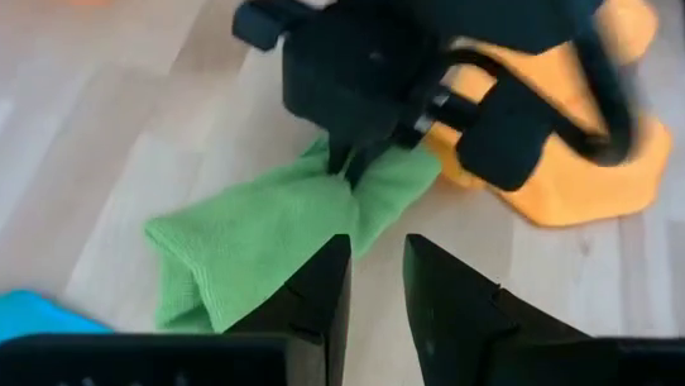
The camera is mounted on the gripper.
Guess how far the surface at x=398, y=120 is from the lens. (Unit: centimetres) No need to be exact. ~18cm
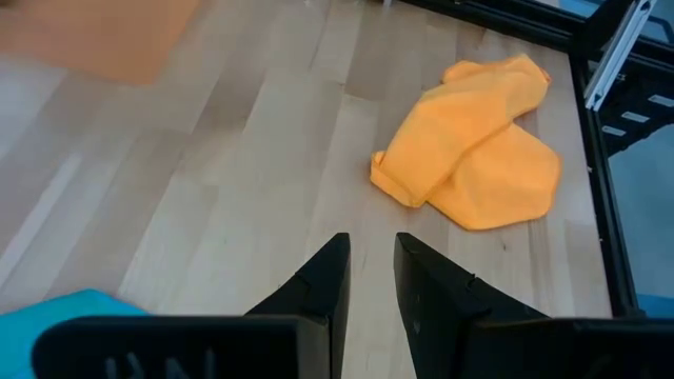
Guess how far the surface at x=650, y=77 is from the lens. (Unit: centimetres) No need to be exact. ~53cm
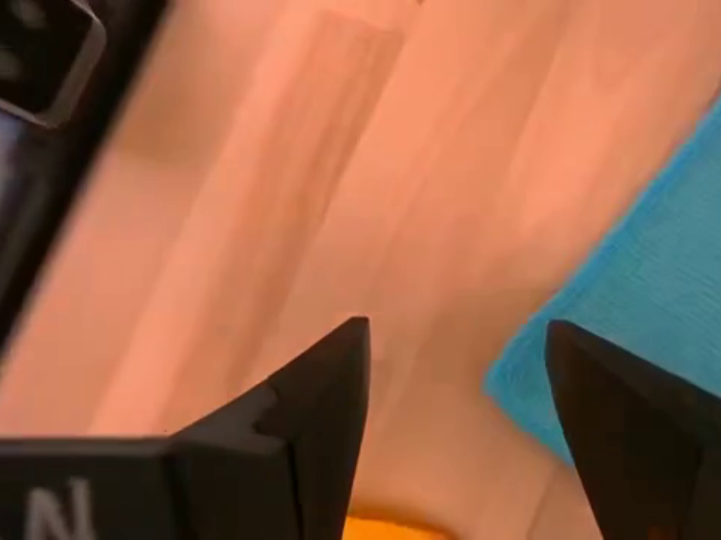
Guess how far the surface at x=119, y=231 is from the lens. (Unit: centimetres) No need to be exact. ~19cm
